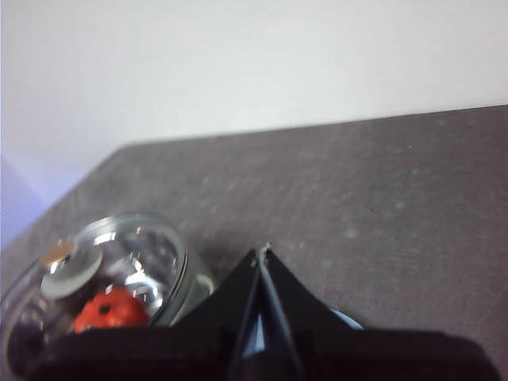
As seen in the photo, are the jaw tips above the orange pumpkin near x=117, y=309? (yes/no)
yes

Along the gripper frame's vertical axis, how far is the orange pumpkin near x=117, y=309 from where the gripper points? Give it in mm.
down 205 mm

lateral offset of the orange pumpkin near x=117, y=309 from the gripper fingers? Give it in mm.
left 164 mm

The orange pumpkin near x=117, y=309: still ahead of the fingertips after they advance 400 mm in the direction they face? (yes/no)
no

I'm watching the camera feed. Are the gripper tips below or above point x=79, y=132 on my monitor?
below

